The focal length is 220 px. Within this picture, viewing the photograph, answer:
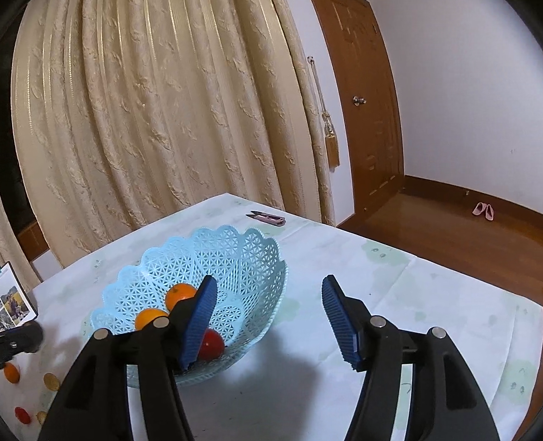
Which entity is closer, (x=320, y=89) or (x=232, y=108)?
(x=232, y=108)

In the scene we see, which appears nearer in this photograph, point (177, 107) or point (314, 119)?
point (177, 107)

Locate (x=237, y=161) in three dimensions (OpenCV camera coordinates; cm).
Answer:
(-12.6, -21.8, 78.6)

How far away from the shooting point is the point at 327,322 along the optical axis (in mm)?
177

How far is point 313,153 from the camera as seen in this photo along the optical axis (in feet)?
3.044

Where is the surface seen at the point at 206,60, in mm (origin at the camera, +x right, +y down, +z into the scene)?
(-224, -560, 588)

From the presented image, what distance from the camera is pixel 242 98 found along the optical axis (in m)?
0.725

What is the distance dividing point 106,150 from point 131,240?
289 mm

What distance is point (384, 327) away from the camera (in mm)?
69

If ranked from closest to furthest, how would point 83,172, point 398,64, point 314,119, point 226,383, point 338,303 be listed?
point 338,303
point 226,383
point 83,172
point 314,119
point 398,64

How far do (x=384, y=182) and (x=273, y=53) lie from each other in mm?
1500

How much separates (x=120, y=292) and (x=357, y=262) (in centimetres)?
28.7

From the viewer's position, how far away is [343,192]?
139.1 centimetres

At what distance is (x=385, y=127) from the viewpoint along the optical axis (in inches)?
62.94

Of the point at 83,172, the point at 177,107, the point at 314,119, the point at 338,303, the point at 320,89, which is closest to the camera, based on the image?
the point at 338,303

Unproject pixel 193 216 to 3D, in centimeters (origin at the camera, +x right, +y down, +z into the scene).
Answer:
(-18.2, -0.9, 48.8)

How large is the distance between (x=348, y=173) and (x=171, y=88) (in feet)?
3.858

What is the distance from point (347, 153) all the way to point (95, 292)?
1.455 meters

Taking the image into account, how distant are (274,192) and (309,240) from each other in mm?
611

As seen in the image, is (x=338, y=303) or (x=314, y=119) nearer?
(x=338, y=303)

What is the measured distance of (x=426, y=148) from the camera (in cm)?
168.0

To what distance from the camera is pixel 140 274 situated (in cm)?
23.9

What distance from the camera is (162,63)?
561 mm
